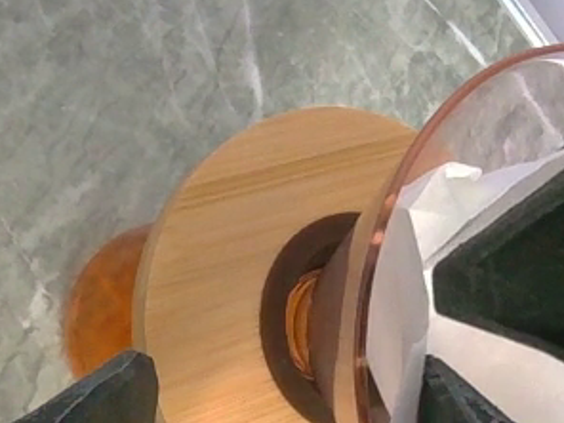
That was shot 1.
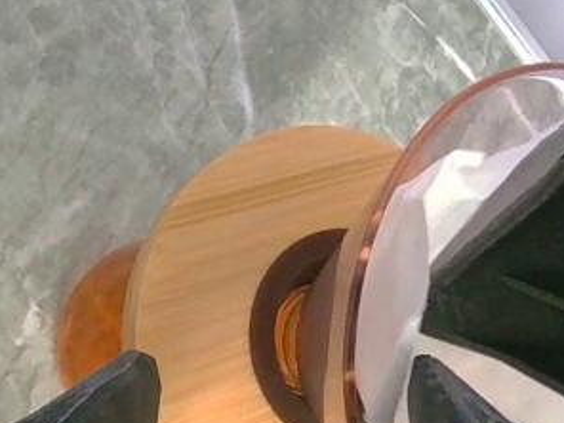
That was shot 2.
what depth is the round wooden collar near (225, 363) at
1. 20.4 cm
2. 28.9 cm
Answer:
1
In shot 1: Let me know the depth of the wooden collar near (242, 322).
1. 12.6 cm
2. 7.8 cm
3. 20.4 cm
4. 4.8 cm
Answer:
3
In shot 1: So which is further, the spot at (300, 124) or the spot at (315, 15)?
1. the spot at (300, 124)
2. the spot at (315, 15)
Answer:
2
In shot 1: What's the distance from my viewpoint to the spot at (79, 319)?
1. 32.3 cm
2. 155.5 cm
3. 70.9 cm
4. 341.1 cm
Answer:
1
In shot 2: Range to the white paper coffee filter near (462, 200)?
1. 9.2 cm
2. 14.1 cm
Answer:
2
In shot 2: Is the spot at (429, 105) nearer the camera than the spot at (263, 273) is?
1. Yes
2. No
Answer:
2
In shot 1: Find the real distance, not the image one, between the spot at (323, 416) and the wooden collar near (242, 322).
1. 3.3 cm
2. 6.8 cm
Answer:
1
